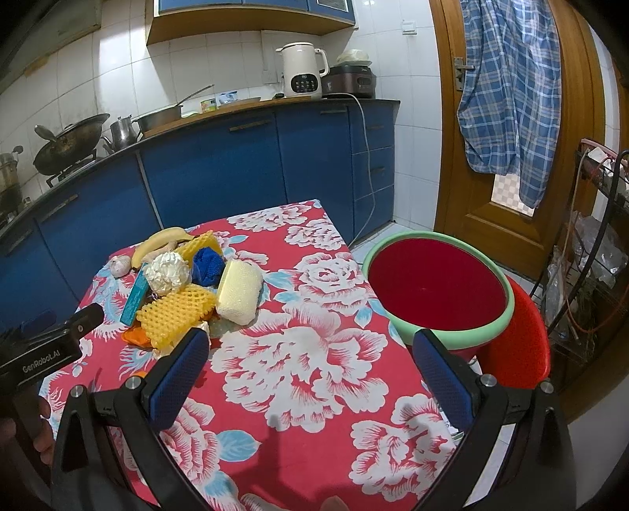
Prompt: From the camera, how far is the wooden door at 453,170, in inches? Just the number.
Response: 40.7

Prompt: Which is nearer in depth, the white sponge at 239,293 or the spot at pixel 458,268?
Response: white sponge at 239,293

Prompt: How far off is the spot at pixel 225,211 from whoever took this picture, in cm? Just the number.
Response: 75.7

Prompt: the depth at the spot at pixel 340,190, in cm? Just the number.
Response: 108.0

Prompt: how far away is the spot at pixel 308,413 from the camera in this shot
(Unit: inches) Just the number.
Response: 6.9

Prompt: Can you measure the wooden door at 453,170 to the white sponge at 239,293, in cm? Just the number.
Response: 122.5

